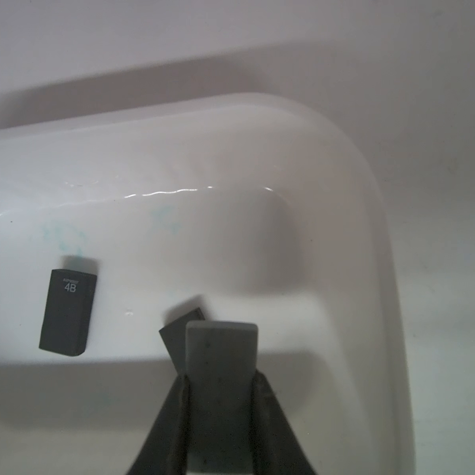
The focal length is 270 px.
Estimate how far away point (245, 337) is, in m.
0.092
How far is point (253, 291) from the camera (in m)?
0.154
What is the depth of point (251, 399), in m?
0.086
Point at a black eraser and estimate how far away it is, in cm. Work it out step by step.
Position in the image: (72, 285)
Edge pixels: (45, 308), (89, 316)
Apparent size = √((89 − 45)² + (316 − 308)²) = 45 px
Actual size ≈ 2.6 cm
Depth = focal length × actual size ÷ apparent size = 270 × 2.6 ÷ 45 = 15.6 cm
